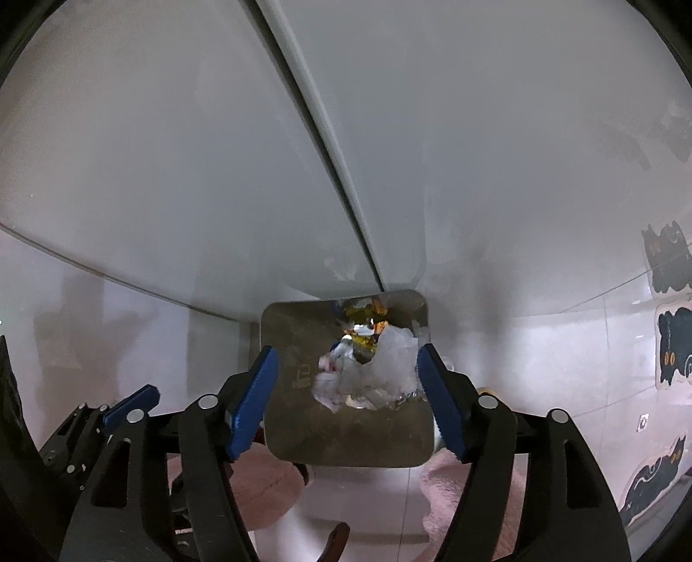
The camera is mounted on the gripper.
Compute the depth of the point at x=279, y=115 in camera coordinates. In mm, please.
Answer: 69 millimetres
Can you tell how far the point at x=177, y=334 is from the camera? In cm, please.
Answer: 41.1 centimetres
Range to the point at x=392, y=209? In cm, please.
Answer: 12.3 centimetres
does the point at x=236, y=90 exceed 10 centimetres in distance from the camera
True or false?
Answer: false
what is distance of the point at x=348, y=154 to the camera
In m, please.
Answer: 0.087 metres
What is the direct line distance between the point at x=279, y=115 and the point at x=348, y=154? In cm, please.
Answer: 2.9 centimetres
